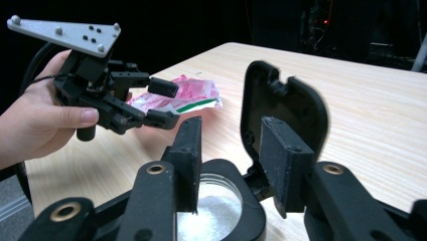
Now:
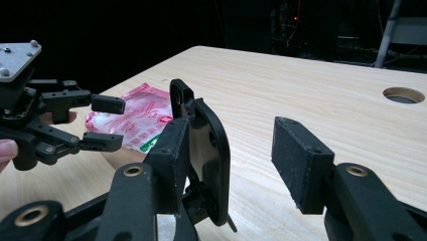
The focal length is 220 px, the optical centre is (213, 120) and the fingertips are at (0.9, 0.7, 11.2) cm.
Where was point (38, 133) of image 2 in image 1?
[112, 105]
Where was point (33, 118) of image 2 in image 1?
[107, 93]
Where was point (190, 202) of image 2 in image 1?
[253, 182]
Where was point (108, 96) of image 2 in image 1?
[164, 80]
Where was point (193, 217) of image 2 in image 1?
[258, 195]
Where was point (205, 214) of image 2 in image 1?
[270, 193]
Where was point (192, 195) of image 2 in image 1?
[254, 175]
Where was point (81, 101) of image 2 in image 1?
[140, 83]
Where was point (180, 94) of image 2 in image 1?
[264, 75]
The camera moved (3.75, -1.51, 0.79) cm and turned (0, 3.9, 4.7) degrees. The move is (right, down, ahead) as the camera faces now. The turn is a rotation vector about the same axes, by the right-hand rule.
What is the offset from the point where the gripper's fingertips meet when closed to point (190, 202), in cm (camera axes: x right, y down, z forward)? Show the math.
Match in image 1: (253, 182)
Lens distortion: small
With the camera's turn undone = (253, 182) rotated by (0, -3.9, -4.7) degrees = (243, 178)
Disparity in x = 243 - 190 = 53 px
Pixels from centre = 243 - 213 = 30 px
Depth = (focal length * move right - pixels from centre * move ahead) / disparity = (220 * 3.75 - 30 * 0.79) / 53 = (825 - 23.7) / 53 = 801.3 / 53 = 15.1 cm
Right of the camera = (x - centre x) * depth / focal length = (190 - 213) * 15.1 / 220 = -1.6 cm
Down from the camera = (y - centre y) * depth / focal length = (202 - 120) * 15.1 / 220 = 5.6 cm
From the fingertips = (right, down, depth) - fingertips = (-1.6, 5.6, 15.1) - (0.9, 0.7, 11.2) = (-2.5, 4.9, 3.9) cm
Between the fingers? no
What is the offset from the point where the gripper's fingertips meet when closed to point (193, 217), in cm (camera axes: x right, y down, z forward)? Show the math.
Match in image 1: (258, 195)
Lens distortion: small
With the camera's turn undone = (258, 195) rotated by (0, -3.9, -4.7) degrees = (248, 191)
Disparity in x = 248 - 193 = 55 px
Pixels from centre = 248 - 213 = 35 px
Depth = (focal length * move right - pixels from centre * move ahead) / disparity = (220 * 3.75 - 35 * 0.79) / 55 = (825 - 27.65) / 55 = 797.35 / 55 = 14.5 cm
Right of the camera = (x - centre x) * depth / focal length = (193 - 213) * 14.5 / 220 = -1.3 cm
Down from the camera = (y - centre y) * depth / focal length = (217 - 120) * 14.5 / 220 = 6.4 cm
From the fingertips = (right, down, depth) - fingertips = (-1.3, 6.4, 14.5) - (0.9, 0.7, 11.2) = (-2.2, 5.7, 3.3) cm
Between the fingers? no
